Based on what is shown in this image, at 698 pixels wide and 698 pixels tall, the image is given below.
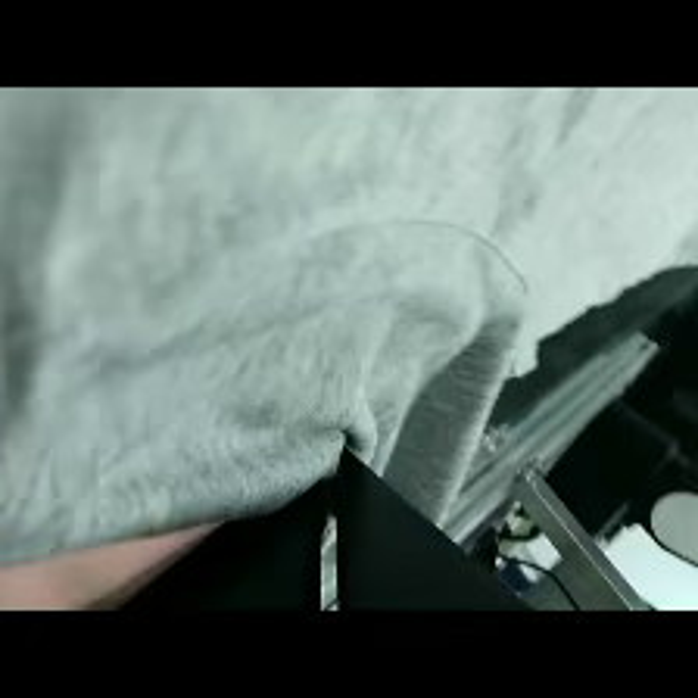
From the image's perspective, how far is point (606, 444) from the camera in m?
0.66
